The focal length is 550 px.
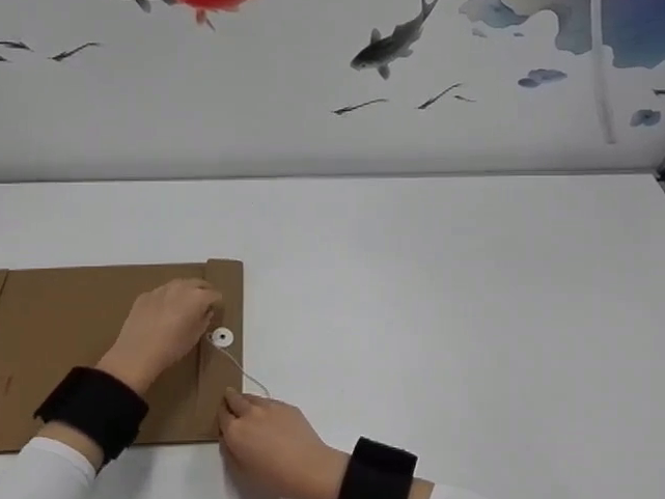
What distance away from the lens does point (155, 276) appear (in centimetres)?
68.1

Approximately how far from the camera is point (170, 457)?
21.35 inches

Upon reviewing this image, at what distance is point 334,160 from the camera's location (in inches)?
33.48

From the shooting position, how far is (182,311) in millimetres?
529

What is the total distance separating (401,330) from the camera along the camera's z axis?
25.86 inches

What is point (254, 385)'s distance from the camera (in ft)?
1.971

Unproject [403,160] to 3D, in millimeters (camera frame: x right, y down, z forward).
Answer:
(110, -139, 867)

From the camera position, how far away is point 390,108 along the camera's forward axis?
2.658 feet

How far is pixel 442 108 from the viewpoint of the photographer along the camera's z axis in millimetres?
820

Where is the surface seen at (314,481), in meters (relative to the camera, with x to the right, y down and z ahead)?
(-0.014, 0.186, 0.438)

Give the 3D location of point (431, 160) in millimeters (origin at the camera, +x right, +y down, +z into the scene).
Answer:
(155, -139, 876)

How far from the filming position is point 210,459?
54.3 cm
